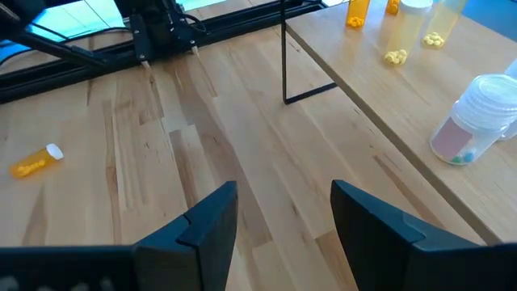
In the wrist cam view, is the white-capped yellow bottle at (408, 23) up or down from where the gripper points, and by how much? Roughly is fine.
About 77 mm up.
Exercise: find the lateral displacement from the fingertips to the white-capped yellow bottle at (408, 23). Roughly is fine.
Should be 121 mm right.
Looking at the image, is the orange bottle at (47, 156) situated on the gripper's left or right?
Left, as far as I can tell.
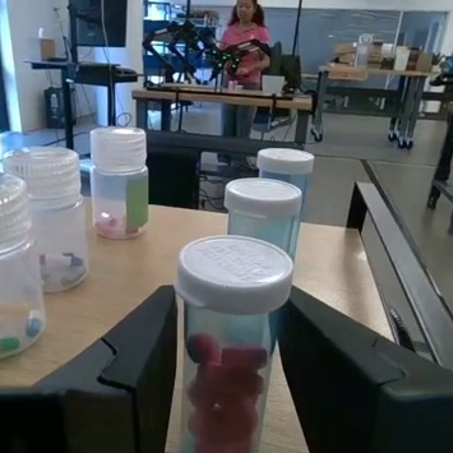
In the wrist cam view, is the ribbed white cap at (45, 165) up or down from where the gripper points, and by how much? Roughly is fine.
About 20 mm up.
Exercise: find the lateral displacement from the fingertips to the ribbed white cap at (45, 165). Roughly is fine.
Should be 73 mm left.
